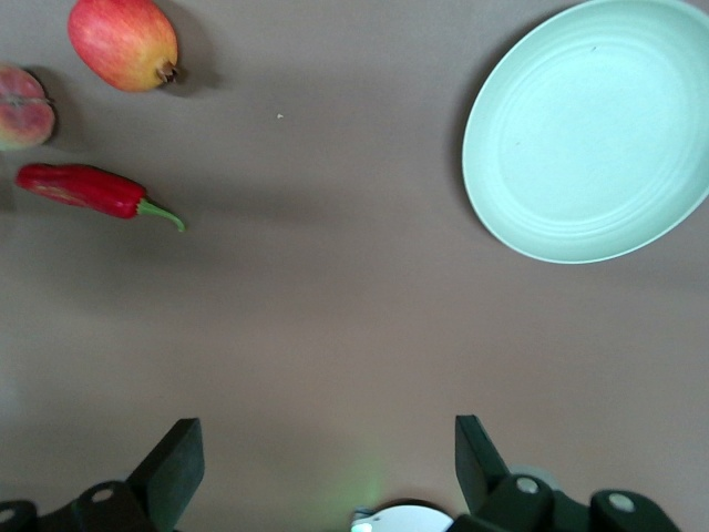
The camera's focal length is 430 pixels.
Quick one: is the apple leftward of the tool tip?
Yes

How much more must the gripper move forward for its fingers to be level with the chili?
About 27.7 centimetres

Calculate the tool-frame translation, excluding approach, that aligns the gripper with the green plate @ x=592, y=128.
Right 22.1 centimetres, up 15.8 centimetres

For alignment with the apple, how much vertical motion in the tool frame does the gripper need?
Up 21.6 centimetres

